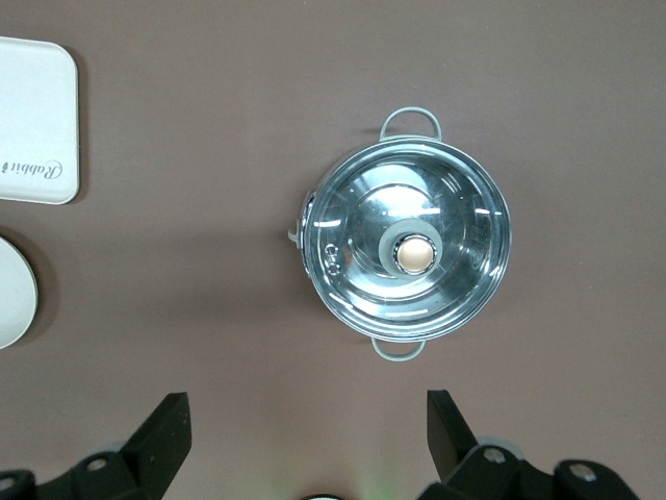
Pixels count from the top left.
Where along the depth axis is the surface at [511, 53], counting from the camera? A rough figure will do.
55 cm
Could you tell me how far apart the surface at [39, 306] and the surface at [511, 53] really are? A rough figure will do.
80 cm
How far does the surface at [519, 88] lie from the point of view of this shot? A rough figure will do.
56 cm
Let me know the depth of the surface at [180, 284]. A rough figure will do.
62 cm
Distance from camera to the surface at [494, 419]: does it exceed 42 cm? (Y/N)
Y
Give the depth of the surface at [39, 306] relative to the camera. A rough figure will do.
63 cm
